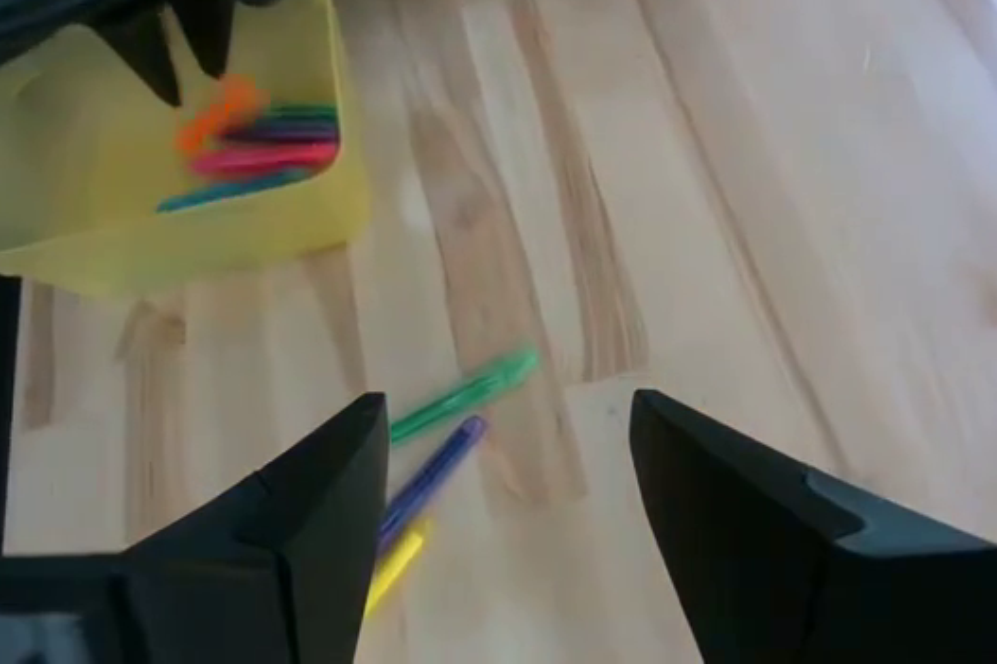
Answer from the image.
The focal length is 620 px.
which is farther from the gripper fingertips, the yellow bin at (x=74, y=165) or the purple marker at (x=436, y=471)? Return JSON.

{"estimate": "yellow bin"}

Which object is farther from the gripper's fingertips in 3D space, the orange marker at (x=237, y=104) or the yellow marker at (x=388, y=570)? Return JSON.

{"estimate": "orange marker"}

